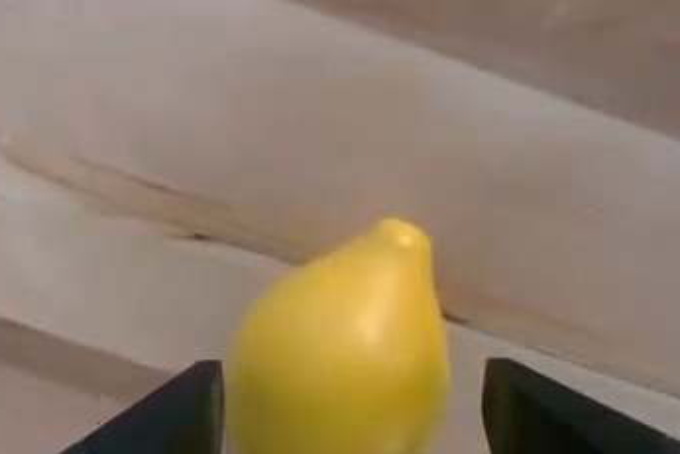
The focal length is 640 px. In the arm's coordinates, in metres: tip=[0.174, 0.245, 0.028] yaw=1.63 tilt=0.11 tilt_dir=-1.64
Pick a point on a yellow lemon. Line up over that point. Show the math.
Yellow lemon: at (337, 394)
Spot straight below the gripper: (354, 365)
Error right in the image ≈ -0.002 m
Error up in the image ≈ -0.005 m
Image right, in the arm's axes = (cos(yaw), sin(yaw)) = (cos(1.63), sin(1.63)) = (-0.059, 0.998)
Image up, in the arm's axes = (-sin(yaw), cos(yaw)) = (-0.998, -0.059)
Move = error right × image right + error up × image up = -0.002 × (-0.059, 0.998) + (-0.005) × (-0.998, -0.059) = (0.005, -0.002) m
New position = tip + move = (0.174, 0.245) + (0.005, -0.002) = (0.179, 0.243) m
Length of the move = √(0.005² + (-0.002)²) = 0.005 m
Lined up already (within 0.02 m)? 0.005 < 0.02, so yes
